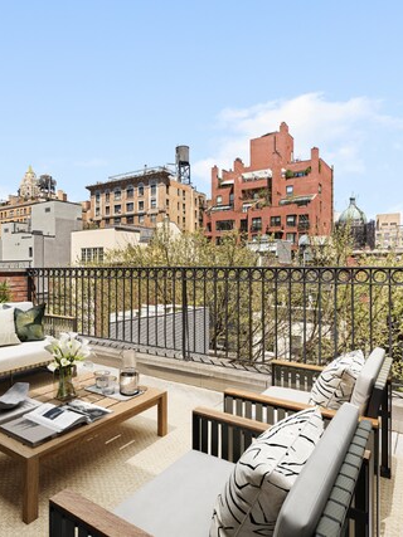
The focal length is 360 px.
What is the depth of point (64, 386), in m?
2.949
